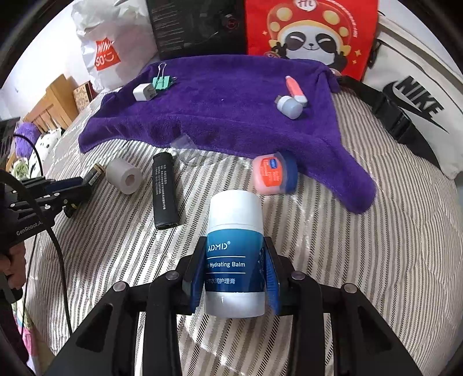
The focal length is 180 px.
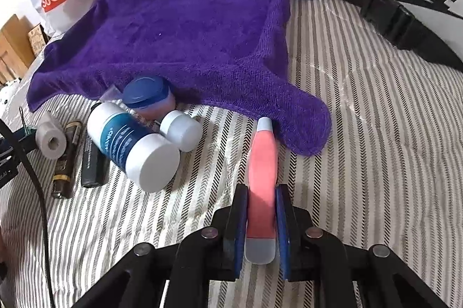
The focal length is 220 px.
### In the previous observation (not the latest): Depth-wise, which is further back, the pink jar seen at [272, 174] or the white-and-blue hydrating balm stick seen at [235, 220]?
the pink jar

